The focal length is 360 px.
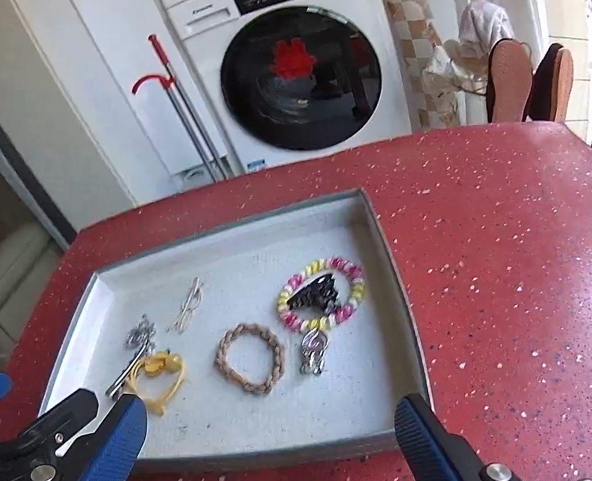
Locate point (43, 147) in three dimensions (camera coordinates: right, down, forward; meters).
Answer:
(-0.717, -0.308, 0.850)

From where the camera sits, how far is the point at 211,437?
20.8 cm

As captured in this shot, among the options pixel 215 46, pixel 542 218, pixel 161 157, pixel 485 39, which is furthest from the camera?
pixel 161 157

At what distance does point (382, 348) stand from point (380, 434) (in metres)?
0.078

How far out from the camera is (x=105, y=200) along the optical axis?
99.1 cm

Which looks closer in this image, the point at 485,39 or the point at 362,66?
the point at 485,39

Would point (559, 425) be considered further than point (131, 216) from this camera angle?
No

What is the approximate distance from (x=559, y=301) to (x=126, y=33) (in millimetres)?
1262

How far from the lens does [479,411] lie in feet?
0.579

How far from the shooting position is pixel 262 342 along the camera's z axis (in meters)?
0.257

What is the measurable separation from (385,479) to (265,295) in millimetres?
173

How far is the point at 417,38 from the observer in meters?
1.019

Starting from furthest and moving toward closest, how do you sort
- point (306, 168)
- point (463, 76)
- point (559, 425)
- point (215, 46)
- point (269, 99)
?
point (269, 99) > point (215, 46) > point (463, 76) > point (306, 168) > point (559, 425)

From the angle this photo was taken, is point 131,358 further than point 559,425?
Yes

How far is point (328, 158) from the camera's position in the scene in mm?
454

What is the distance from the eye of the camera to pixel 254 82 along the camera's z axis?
1.076 m

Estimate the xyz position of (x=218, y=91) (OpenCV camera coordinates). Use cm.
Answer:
(-23.9, -49.1, 109.1)

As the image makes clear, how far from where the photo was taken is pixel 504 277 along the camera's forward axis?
0.243 metres

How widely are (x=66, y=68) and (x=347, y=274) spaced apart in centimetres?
98.0

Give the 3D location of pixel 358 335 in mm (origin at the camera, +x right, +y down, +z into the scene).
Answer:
(43, 64, 239)

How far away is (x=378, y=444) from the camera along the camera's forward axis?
0.163m

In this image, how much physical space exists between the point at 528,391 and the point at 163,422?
0.821ft

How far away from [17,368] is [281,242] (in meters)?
0.367
